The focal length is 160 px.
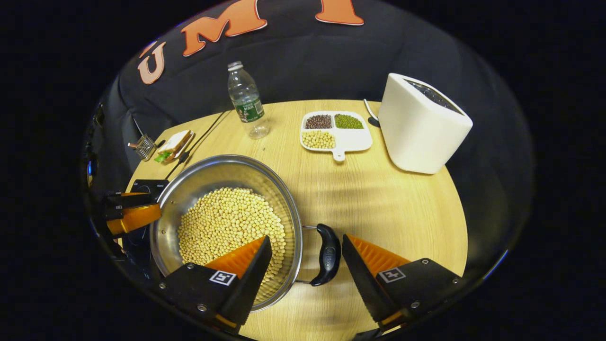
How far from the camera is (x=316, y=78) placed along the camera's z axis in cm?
44.5

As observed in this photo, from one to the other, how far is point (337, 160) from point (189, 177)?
0.935ft

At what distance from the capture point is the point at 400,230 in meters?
0.192

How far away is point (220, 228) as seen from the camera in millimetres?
210

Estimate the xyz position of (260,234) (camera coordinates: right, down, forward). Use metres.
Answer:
(-0.063, 0.098, 0.198)

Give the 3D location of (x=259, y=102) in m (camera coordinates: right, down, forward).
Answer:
(-0.100, -0.181, 0.294)

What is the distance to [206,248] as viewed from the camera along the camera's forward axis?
0.182 m

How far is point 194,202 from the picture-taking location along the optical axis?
237 mm

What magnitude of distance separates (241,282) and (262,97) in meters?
0.632

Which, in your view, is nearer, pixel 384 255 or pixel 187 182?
pixel 384 255

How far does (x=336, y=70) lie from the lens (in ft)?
1.334

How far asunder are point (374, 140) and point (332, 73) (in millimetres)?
335

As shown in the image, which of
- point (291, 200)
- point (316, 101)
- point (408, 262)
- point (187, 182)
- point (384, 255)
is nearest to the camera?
point (408, 262)

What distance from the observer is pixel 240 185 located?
25.0cm

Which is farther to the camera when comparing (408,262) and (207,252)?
(207,252)

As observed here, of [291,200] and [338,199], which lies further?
[338,199]

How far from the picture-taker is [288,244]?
0.600 feet

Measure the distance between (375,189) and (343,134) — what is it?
15.4cm

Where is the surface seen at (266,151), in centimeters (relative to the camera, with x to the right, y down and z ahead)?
(-8.4, -5.7, 33.2)

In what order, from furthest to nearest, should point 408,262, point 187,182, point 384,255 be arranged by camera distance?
point 187,182, point 384,255, point 408,262

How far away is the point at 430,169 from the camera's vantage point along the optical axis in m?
0.229

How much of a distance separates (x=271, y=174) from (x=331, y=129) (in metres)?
0.212

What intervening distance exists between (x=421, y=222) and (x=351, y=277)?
156 millimetres
